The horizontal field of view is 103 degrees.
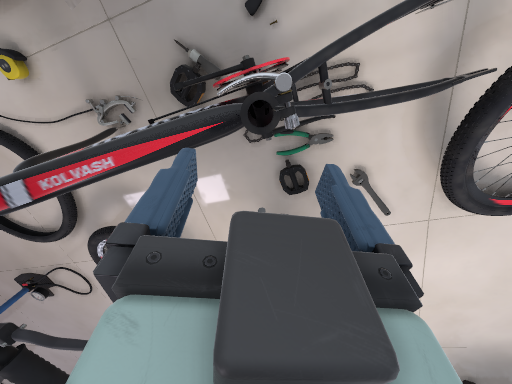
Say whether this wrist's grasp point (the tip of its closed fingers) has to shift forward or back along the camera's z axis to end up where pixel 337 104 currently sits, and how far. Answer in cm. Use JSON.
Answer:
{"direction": "forward", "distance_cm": 15.0}

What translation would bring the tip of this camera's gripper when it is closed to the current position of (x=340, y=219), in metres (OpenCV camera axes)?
(0.048, 0.032, -0.035)

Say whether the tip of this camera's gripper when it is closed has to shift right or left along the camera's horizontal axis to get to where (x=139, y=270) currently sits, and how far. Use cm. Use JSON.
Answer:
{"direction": "left", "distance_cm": 3.8}

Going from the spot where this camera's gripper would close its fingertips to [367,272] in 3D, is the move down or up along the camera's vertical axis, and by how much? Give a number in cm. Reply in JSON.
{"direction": "down", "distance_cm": 4.4}

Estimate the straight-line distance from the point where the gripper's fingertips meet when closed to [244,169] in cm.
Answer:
53.7

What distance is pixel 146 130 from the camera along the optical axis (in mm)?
268

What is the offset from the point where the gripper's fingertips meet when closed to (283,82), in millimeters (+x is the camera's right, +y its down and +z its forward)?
(24, -91, 42)

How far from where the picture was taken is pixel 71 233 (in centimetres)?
95.5

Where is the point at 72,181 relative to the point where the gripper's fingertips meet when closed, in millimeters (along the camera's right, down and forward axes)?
(-253, 1, 121)

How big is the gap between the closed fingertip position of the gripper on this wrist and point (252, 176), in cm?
54.2

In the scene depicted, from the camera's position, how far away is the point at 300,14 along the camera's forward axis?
48.3 centimetres

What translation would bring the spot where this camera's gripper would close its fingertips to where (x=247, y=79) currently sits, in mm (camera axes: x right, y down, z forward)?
(-11, -94, 42)

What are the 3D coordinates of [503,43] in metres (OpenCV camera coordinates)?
(0.559, -0.335, 0.462)

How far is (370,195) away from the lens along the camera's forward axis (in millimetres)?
667

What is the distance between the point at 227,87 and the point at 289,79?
2.40 inches

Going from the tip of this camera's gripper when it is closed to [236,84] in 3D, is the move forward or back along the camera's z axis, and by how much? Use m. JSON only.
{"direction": "forward", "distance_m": 0.044}

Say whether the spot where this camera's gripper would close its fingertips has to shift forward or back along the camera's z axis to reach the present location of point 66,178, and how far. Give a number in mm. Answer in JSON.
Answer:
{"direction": "forward", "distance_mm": 118}

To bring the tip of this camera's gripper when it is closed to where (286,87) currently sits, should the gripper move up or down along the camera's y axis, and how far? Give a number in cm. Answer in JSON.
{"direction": "up", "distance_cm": 8.8}
